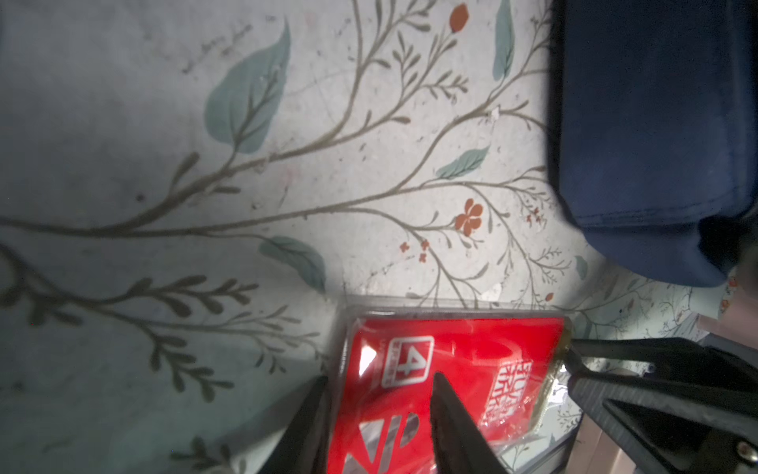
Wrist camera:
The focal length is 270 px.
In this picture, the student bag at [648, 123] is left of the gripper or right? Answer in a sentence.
In this image, the student bag at [648, 123] sits on the gripper's right.

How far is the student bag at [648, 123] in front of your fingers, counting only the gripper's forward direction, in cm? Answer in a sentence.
The forward offset of the student bag at [648, 123] from the gripper's fingertips along the tool axis is 3.8 cm.

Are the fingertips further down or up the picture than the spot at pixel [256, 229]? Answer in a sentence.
In the picture, the fingertips appear further down.

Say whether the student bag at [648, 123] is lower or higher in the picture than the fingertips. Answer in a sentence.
In the picture, the student bag at [648, 123] appears higher than the fingertips.

